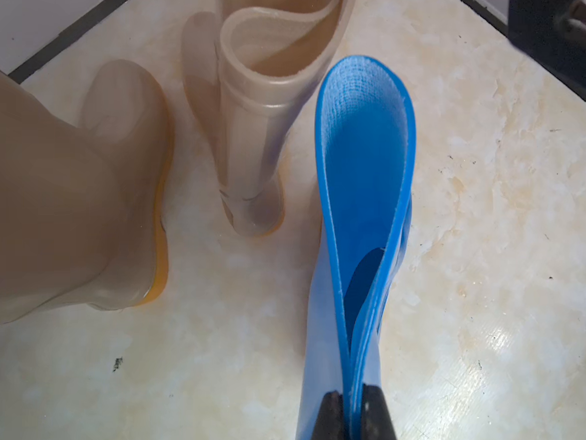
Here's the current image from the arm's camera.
For this photo, is the surface at x=50, y=129 or the surface at x=238, y=87 closer to the camera? surface at x=238, y=87
camera distance: the surface at x=392, y=385 less than the surface at x=107, y=268? (yes/no) No.
How far is the surface at x=195, y=370 from me, looking through this camera, in centimetres? Digits only. 34.6
Quick one: depth of the surface at x=257, y=315, in centimetres? Digits only. 35.4
the depth at the surface at x=235, y=294, in centimetres? Digits only. 36.0
How far off is the surface at x=257, y=315 from the surface at x=50, y=129, in centimetres? Digits only. 21.8
Say how far the surface at x=107, y=268 is from the surface at x=235, y=294. Report lengths in centimetres. Digits only. 12.1
